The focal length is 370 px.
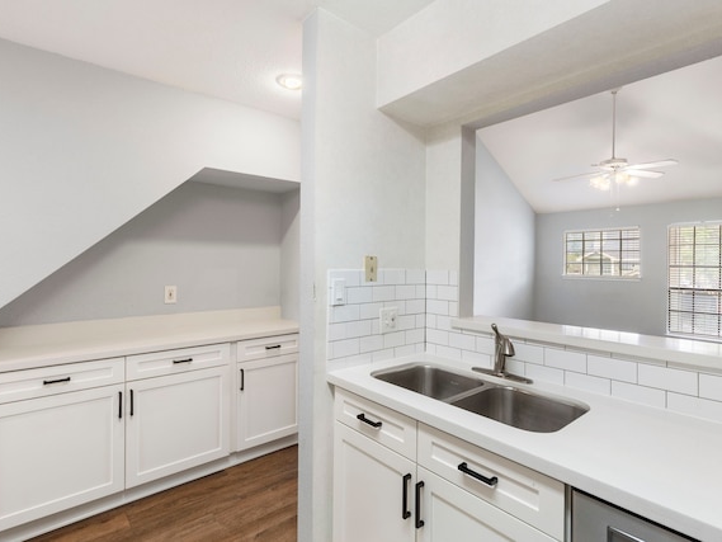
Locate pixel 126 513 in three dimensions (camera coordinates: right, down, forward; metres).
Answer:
(-1.25, 1.29, 1.91)

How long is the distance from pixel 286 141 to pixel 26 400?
2.05 meters

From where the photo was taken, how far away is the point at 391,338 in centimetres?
181

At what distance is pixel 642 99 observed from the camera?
4.01m

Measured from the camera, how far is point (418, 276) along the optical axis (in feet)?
6.38

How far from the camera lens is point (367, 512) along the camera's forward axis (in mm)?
1392

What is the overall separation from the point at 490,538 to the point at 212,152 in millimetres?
2298

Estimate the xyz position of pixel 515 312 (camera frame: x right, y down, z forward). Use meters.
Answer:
(2.75, 0.75, 6.73)

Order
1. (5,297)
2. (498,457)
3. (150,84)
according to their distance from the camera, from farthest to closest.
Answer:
(150,84) → (5,297) → (498,457)

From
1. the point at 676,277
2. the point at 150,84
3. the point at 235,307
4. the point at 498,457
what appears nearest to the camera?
the point at 498,457

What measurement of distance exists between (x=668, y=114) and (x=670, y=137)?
49cm

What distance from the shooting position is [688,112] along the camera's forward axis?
4.05 metres

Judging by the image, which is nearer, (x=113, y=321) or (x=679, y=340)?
(x=679, y=340)

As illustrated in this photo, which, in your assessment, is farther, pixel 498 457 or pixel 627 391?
pixel 627 391

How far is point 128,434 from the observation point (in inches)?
76.3

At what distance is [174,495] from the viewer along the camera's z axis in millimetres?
2074

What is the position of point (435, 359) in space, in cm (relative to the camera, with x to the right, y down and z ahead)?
(36, 44, 184)

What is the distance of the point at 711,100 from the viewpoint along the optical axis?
384cm

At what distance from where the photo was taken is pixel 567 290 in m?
7.24

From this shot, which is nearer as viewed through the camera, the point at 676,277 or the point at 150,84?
the point at 150,84

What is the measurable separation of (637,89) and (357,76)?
372 cm

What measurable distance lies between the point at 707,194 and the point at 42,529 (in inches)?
320

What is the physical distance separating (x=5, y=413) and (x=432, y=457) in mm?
1879
